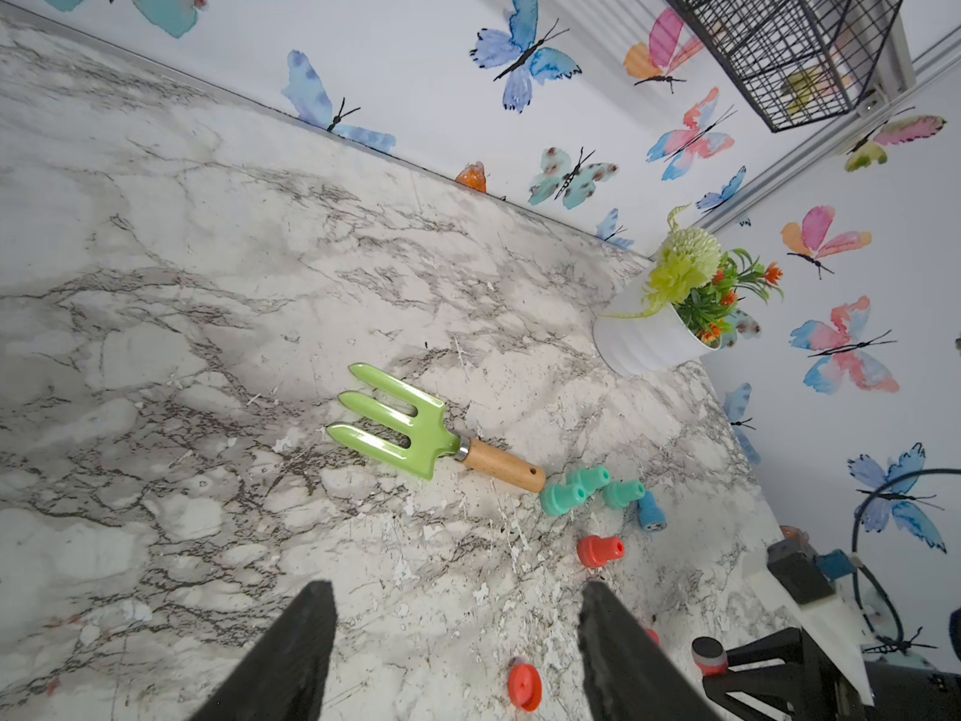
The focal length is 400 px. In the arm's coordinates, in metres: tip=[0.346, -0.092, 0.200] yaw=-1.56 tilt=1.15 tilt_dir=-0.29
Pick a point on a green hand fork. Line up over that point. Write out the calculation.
Green hand fork: pixel (432, 441)
Where the gripper would land: (263, 632)
Error right in the picture ≈ 0.099 m
Error up in the picture ≈ 0.127 m
Picture right, in the arm's axes = (cos(yaw), sin(yaw)) = (cos(-1.56), sin(-1.56)) = (0.011, -1.000)
Picture up, in the arm's axes = (-sin(yaw), cos(yaw)) = (1.000, 0.011)
Move = error right * picture right + error up * picture up = 0.099 * (0.011, -1.000) + 0.127 * (1.000, 0.011) = (0.128, -0.098) m
New position = tip + move = (0.346, -0.092) + (0.128, -0.098) = (0.474, -0.190) m
Length of the move = sqrt(0.128^2 + (-0.098)^2) = 0.161 m
Lined up before the move (within 0.02 m)? 0.161 >= 0.02, so no
